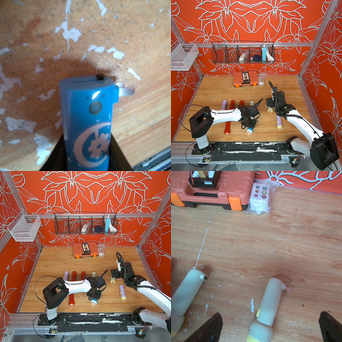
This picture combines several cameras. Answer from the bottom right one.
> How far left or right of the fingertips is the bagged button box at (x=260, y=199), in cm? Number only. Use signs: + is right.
-3.7
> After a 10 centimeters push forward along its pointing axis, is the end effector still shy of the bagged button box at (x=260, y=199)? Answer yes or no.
Yes
